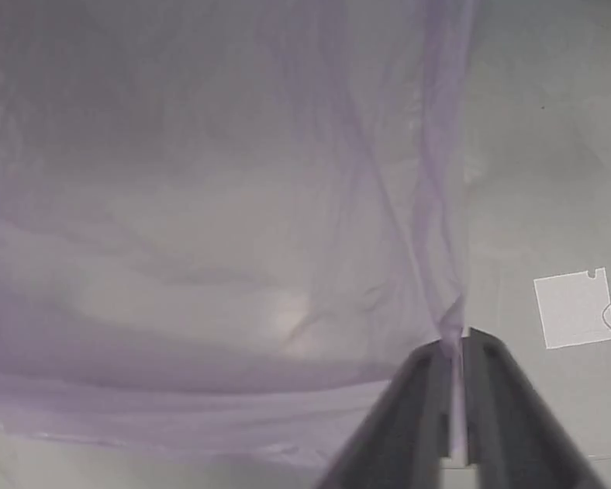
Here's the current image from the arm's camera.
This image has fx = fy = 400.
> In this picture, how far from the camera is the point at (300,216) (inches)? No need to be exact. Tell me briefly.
About 9 in.
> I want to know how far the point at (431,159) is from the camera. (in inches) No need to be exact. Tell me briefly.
Depth: 8 in.
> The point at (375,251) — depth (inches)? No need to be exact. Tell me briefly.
Maybe 9 in.
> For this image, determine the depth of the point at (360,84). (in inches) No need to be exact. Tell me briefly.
The depth is 8 in.
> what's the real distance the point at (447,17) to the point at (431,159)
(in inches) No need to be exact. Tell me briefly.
approx 3 in
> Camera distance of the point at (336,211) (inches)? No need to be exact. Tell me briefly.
9 in.
